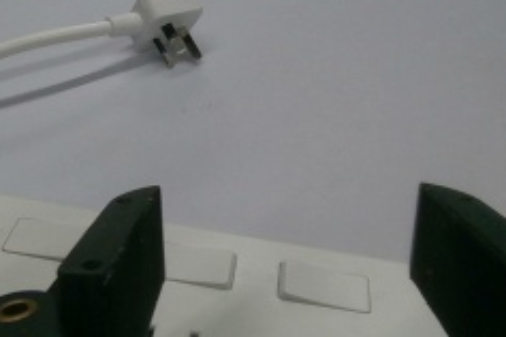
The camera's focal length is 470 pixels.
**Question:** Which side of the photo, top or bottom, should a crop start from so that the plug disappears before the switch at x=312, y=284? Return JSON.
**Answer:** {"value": "top"}

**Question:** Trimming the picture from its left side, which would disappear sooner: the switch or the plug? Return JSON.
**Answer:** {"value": "the plug"}

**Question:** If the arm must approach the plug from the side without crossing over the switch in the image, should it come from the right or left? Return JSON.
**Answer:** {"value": "left"}

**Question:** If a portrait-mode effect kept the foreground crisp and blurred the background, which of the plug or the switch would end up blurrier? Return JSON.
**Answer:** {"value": "the plug"}

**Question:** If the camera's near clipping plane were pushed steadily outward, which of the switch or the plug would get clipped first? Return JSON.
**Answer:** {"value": "the switch"}

